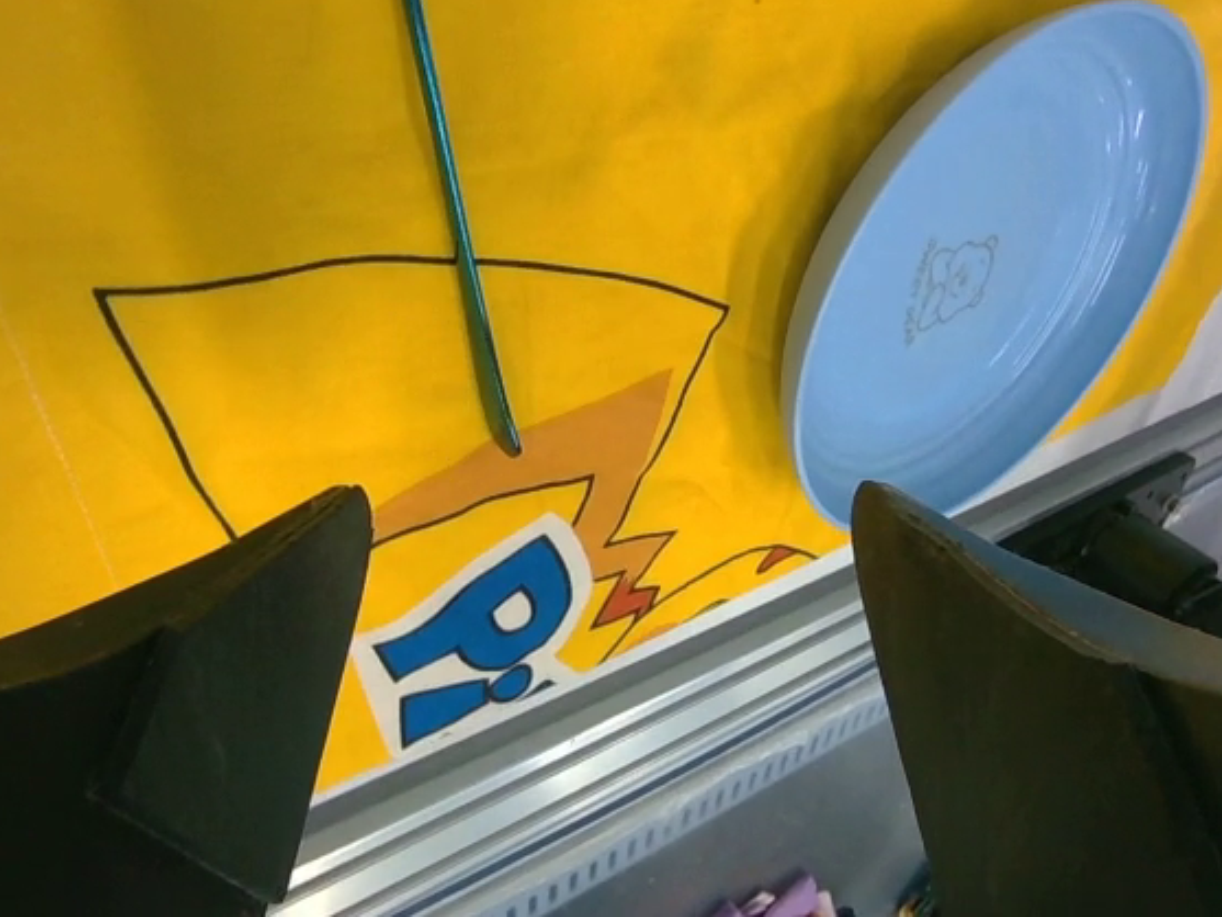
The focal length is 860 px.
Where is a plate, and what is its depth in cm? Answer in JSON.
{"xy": [1005, 257], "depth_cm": 32.1}
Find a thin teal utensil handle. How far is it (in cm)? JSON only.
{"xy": [448, 194], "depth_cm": 19.3}
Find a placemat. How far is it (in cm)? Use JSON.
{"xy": [152, 104], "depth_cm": 15.5}
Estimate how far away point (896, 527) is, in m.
0.124
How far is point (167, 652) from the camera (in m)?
0.082
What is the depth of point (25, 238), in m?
0.155
